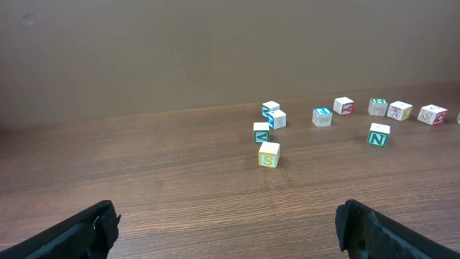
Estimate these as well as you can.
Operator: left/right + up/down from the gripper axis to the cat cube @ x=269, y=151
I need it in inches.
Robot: In the gripper's own frame, pointing the fingers straight at the cat cube @ x=269, y=151 calls for a shift of 2.5 inches to the right and 5.0 inches down.
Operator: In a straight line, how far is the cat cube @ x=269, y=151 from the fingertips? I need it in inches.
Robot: The cat cube @ x=269, y=151 lies roughly 11.5 inches from the fingertips.
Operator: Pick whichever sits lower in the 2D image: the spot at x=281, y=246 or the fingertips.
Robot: In the 2D image, the spot at x=281, y=246 appears lower than the fingertips.
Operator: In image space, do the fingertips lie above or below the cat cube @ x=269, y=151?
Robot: In the picture, the fingertips are below the cat cube @ x=269, y=151.
